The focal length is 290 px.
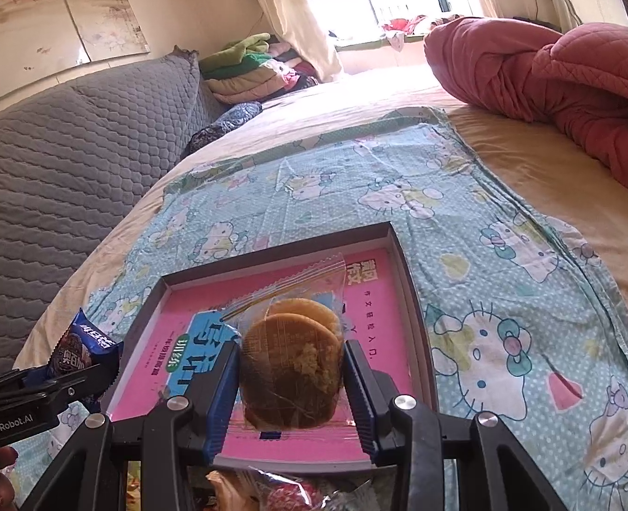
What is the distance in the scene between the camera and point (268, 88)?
1.552 meters

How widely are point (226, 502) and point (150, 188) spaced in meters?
1.036

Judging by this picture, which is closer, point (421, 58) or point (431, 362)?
point (431, 362)

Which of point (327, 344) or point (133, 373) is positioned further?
point (133, 373)

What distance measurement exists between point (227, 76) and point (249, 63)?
6.41 inches

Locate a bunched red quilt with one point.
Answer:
[543,73]

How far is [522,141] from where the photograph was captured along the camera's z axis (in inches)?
15.99

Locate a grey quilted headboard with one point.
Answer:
[39, 166]

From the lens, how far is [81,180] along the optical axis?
625 mm

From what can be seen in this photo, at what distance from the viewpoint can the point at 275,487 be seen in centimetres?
11.3

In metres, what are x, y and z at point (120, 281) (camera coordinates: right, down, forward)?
(-0.346, 0.043, 0.428)

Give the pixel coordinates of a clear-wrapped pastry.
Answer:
(291,367)

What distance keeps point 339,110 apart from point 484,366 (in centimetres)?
84.5

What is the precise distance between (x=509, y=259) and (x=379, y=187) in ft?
0.725

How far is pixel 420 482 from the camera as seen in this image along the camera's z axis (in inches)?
1.71

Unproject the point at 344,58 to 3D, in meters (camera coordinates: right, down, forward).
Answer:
(0.310, -1.816, 2.176)

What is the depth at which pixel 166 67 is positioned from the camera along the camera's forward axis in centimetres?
116.4

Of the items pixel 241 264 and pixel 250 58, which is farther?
pixel 250 58

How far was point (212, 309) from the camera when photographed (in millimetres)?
302

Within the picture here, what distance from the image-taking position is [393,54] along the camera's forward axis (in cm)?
212.1
